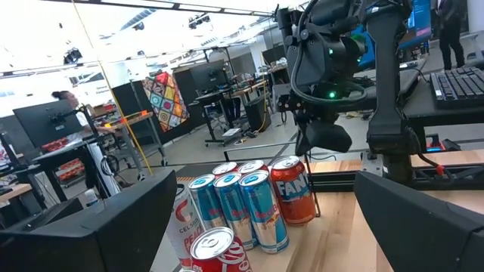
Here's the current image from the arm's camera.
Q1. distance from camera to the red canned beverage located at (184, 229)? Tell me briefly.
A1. It's about 38.3 centimeters away.

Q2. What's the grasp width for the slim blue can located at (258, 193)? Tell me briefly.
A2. Around 5.0 centimeters, I'd say.

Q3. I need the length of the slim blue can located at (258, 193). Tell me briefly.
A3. Around 14.3 centimeters, longest side.

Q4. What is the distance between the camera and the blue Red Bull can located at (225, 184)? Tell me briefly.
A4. 41.2 centimeters, roughly.

